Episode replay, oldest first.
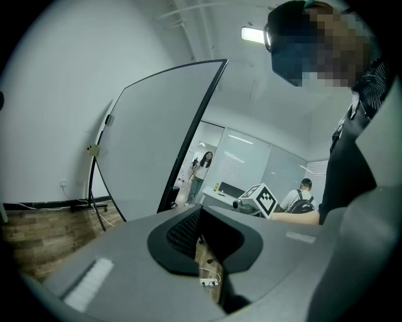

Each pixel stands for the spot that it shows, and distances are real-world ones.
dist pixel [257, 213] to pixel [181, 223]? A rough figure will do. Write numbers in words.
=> one hundred eighty-six millimetres
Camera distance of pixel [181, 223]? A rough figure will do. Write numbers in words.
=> seventy-two millimetres
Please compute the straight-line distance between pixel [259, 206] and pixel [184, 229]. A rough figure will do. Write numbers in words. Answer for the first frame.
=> one hundred eighty-one millimetres
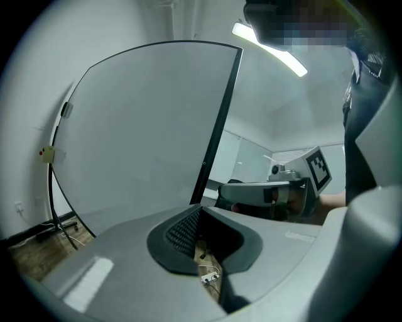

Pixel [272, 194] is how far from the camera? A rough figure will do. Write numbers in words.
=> one hundred six millimetres
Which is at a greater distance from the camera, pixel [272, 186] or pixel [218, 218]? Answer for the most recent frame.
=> pixel [272, 186]
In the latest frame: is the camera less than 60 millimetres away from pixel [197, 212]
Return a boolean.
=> false
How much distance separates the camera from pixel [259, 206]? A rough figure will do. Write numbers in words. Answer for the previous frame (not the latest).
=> one hundred seventy-eight millimetres
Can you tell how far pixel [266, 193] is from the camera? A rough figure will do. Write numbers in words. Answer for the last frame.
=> one hundred eight millimetres
